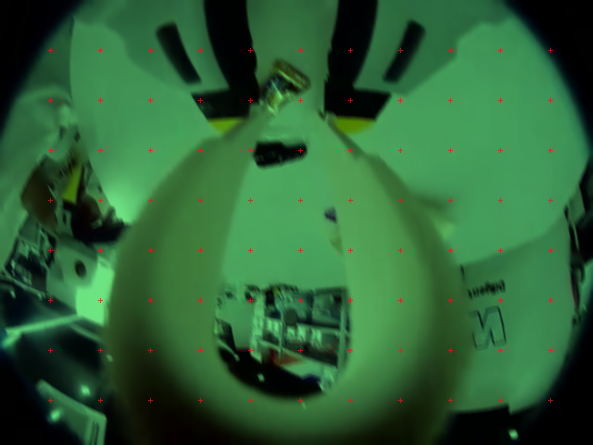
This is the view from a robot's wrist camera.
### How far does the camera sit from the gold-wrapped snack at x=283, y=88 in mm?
The camera is 103 mm from the gold-wrapped snack at x=283, y=88.

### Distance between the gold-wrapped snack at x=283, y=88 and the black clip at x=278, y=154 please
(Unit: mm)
Just about 61 mm.

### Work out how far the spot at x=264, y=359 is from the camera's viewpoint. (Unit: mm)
Roughly 4103 mm.

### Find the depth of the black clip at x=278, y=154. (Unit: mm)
The camera is 157 mm from the black clip at x=278, y=154.

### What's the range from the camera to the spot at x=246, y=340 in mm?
Estimated at 4383 mm.

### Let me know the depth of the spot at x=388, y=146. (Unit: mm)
Approximately 149 mm.

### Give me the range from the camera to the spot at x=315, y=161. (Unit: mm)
Roughly 180 mm.

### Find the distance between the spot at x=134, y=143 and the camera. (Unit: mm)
Approximately 148 mm.

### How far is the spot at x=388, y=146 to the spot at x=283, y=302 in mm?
Roughly 2539 mm.

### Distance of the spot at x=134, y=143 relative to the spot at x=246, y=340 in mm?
About 5409 mm.

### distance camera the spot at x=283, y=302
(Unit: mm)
Roughly 2419 mm from the viewpoint.

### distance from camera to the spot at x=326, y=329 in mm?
It's about 2486 mm away.

